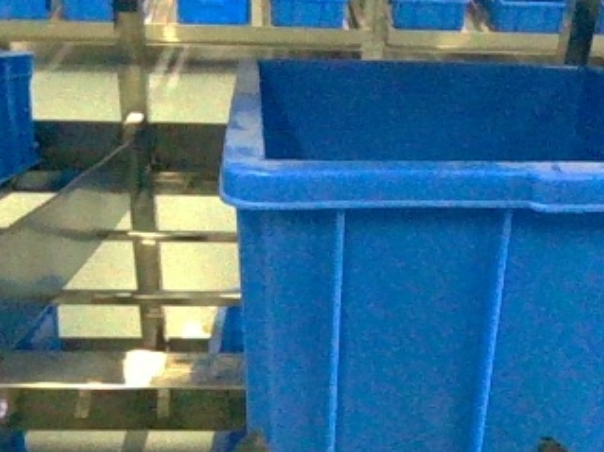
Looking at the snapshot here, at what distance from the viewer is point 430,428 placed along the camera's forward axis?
13.01 inches

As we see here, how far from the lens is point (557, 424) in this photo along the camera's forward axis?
13.21 inches

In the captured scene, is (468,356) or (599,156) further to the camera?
(599,156)

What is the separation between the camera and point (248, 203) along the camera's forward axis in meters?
0.28

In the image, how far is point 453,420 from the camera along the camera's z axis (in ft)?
1.08

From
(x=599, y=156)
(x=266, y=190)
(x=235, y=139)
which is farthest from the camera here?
(x=599, y=156)

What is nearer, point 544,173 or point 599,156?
point 544,173

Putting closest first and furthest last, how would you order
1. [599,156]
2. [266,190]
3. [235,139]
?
[266,190], [235,139], [599,156]

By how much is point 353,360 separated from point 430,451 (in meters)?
0.06

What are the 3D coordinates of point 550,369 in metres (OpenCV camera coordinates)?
(0.108, 0.063, 0.324)

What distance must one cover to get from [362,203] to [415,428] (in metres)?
0.11

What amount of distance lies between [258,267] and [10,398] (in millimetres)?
260

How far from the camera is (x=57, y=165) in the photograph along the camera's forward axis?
1171 mm

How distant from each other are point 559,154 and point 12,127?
69.8 cm

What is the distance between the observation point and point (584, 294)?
311 millimetres

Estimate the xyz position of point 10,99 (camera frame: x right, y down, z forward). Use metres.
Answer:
(-0.386, -0.167, 1.027)

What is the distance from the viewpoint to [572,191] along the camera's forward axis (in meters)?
0.28

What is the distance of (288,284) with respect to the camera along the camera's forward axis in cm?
30.2

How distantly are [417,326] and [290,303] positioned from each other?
54mm

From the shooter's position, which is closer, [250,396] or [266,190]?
[266,190]

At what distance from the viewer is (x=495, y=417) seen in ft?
1.08

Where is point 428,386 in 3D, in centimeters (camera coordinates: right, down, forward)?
(5.5, 7.0, 32.3)

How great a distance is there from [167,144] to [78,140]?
0.434 ft
